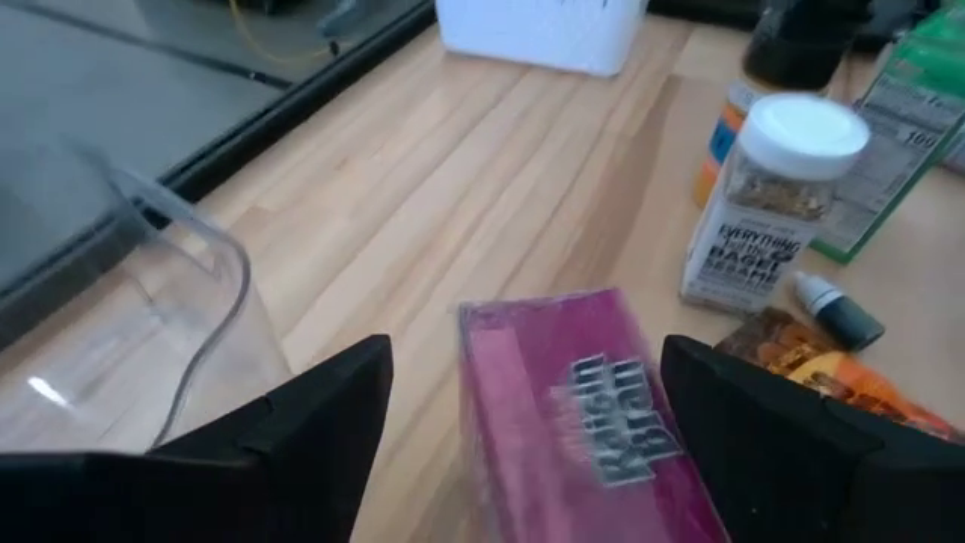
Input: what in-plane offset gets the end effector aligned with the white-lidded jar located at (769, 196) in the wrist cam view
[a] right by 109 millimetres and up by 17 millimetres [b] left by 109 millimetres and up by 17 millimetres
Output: a
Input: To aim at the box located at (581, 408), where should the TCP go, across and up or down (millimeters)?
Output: right by 11 millimetres and down by 10 millimetres
